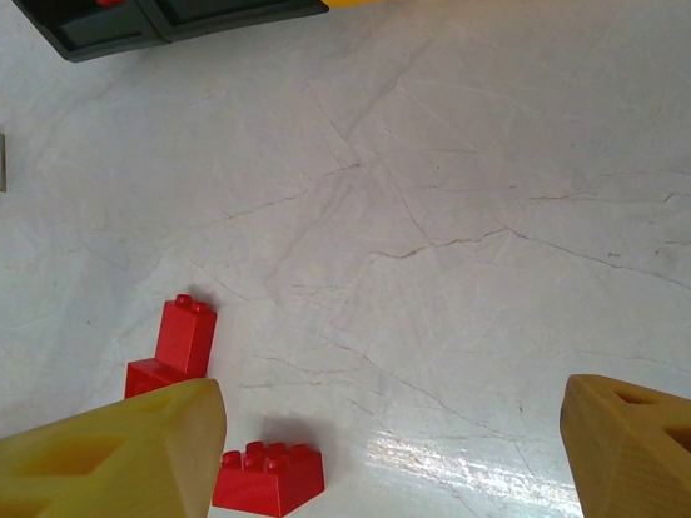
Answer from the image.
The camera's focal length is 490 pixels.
- To centre the red lego at x=187, y=318 in the next shot, should the wrist yaw left or right?
- Left
- If the camera pans steadily, which direction, left or right, makes the red lego at x=187, y=318 drop out of view soonest?
- Right
